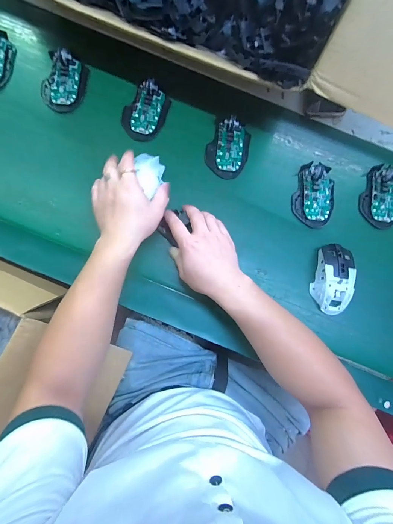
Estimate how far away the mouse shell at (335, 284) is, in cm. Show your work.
Edges: (342, 246), (325, 314)
Real size ≈ 11.8 cm
Apparent size = √((342 − 325)² + (314 − 246)²) = 70 px
Focal length ≈ 270 px
Distance = focal length × real size / apparent size = 270 × 11.8 / 70 = 45.5 cm
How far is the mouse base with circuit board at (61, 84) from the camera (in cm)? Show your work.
Edges: (64, 48), (64, 113)
Real size ≈ 11.5 cm
Apparent size = 113 − 48 = 65 px
Distance = focal length × real size / apparent size = 270 × 11.5 / 65 = 47.8 cm
